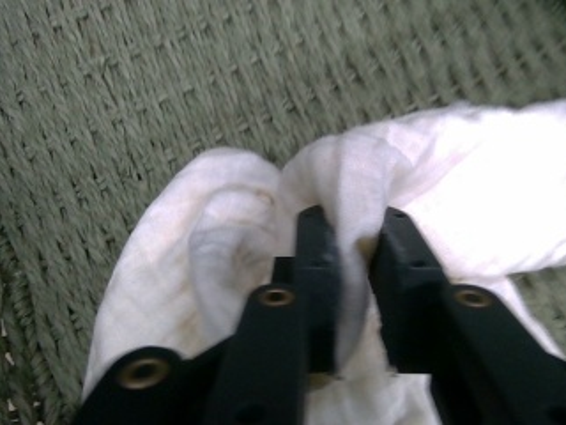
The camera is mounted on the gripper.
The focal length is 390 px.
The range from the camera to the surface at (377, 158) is 10 cm.
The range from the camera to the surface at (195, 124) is 17 cm.
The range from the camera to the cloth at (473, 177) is 12 cm.
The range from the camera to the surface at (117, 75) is 17 cm.
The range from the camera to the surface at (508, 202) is 12 cm.
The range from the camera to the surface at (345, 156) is 10 cm.
